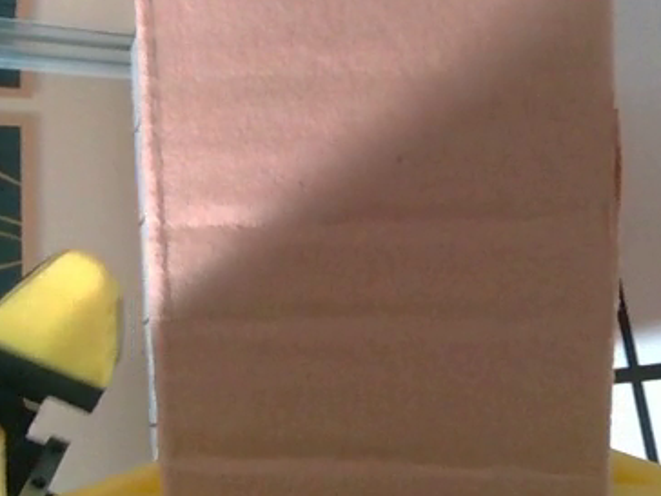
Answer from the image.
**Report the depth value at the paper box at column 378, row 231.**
2.3 in

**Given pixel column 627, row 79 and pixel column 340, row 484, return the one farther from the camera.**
pixel column 627, row 79

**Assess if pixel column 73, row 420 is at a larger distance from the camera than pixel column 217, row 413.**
yes

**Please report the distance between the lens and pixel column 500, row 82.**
2.3 in

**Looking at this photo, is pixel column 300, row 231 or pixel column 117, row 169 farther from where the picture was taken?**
pixel column 117, row 169

